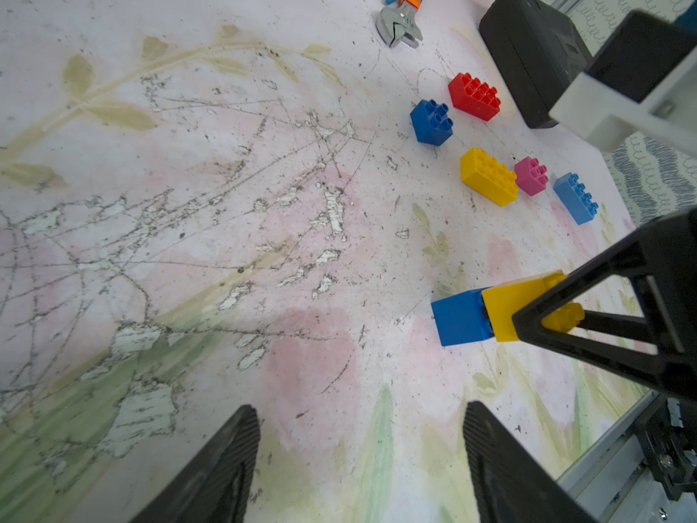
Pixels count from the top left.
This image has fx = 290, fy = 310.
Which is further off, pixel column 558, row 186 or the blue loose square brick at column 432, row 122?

pixel column 558, row 186

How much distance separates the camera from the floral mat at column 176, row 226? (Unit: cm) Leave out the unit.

15.9

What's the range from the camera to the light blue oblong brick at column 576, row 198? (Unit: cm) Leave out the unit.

38.9

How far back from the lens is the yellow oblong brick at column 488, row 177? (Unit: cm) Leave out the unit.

29.1

